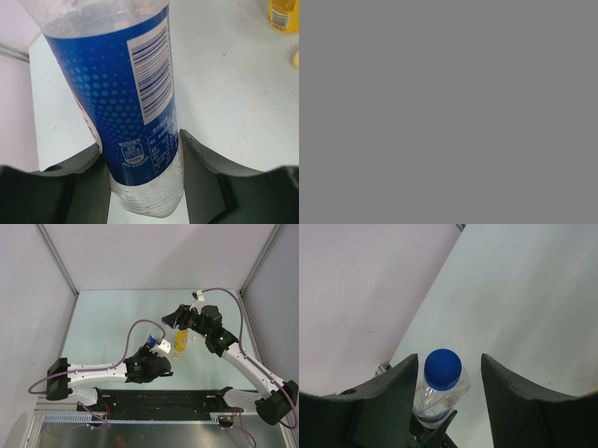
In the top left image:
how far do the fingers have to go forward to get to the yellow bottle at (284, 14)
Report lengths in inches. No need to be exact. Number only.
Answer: 6
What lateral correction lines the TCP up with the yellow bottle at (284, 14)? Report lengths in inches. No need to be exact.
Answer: 7 to the right
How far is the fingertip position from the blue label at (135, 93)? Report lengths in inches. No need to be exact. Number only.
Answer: 3
